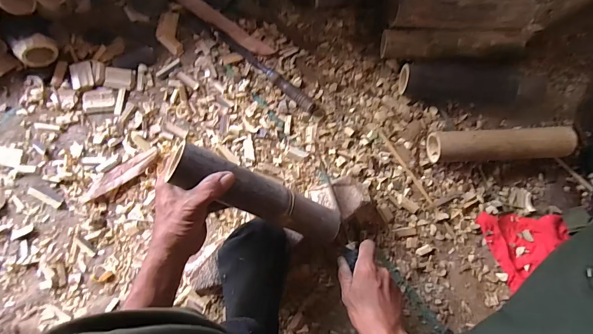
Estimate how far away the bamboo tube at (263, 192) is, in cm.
45.5
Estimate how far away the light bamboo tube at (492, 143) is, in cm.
60.7
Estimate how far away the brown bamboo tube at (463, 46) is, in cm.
62.5
